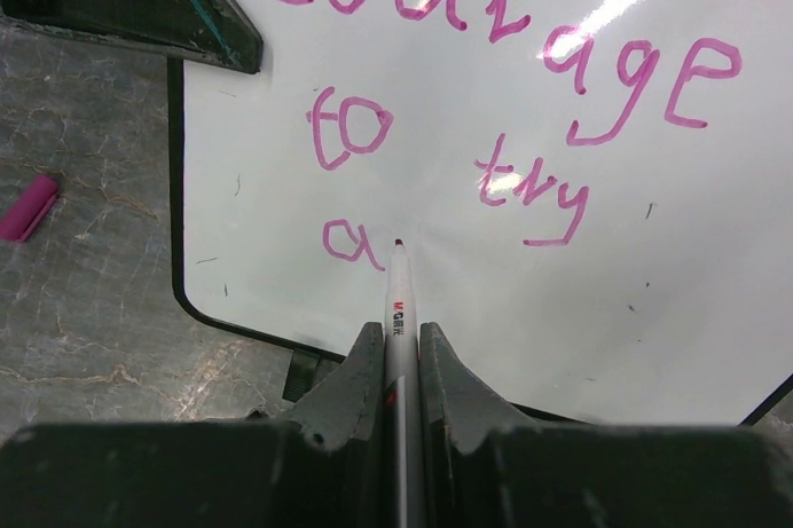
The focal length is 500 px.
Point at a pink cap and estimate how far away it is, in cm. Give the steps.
Location: (18, 222)
Edges: (5, 240), (52, 180)
Span in the image = sqrt((52 - 5)^2 + (240 - 180)^2) = 76 px
True span ≈ 4.0 cm
Depth = focal length * true span / span in the image = 500 * 4.0 / 76 = 26.3 cm
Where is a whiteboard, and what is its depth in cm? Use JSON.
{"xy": [640, 275], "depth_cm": 21.0}
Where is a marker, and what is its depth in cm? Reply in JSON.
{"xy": [403, 483], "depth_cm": 8.6}
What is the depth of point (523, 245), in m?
0.209
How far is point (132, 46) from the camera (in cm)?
16.9
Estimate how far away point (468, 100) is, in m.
0.178
